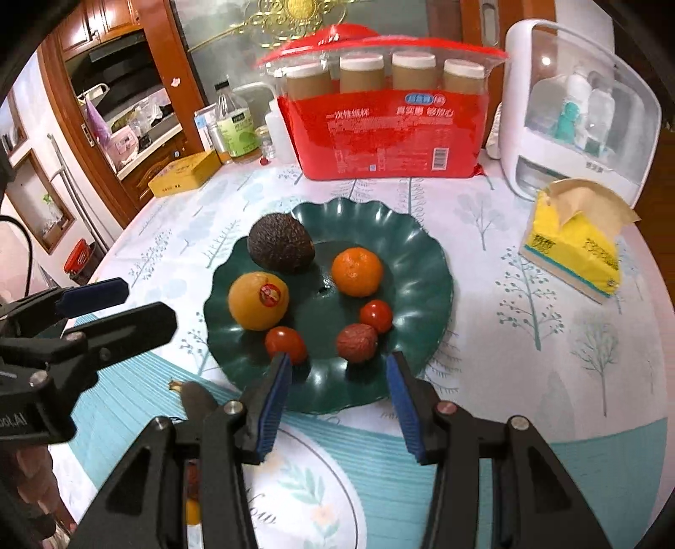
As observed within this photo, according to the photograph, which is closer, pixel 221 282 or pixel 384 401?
pixel 384 401

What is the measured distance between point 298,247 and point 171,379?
0.643 ft

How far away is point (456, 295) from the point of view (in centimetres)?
23.1

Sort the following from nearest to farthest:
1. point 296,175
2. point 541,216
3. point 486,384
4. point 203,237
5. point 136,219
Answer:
point 486,384 < point 541,216 < point 203,237 < point 296,175 < point 136,219

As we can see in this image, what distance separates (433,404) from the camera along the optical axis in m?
0.08

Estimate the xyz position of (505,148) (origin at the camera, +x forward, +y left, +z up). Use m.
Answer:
(0.291, -0.258, 0.218)

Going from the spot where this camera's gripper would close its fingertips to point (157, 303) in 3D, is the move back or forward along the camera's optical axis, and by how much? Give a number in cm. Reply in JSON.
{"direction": "back", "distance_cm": 4.0}

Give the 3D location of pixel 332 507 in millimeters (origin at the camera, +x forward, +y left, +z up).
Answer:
(143, 4, -162)

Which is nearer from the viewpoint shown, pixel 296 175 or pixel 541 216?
pixel 541 216

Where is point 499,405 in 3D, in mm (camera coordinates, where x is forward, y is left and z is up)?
(165, -131, -94)

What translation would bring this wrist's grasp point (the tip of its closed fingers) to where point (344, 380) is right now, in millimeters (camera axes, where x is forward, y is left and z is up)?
(64, -3, -34)

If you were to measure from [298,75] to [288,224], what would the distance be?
7.70 inches

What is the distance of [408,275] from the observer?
241 mm

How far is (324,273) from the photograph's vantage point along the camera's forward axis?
0.26m

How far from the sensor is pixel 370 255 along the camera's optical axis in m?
0.22

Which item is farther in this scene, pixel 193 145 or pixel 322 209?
pixel 193 145

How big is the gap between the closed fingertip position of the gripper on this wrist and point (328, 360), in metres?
0.08

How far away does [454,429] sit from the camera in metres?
0.07

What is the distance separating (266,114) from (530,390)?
0.59 m

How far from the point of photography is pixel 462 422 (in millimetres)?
68

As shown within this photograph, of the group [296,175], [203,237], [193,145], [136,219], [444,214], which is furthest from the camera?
[193,145]

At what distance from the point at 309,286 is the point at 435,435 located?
20.1 centimetres

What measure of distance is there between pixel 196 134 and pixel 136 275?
1.450ft

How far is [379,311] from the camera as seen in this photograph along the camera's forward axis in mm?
203

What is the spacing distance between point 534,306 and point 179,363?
377mm

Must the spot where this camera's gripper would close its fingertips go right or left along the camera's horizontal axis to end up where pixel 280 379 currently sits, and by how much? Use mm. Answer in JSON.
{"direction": "left", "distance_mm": 25}

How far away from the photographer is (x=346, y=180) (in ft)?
1.22
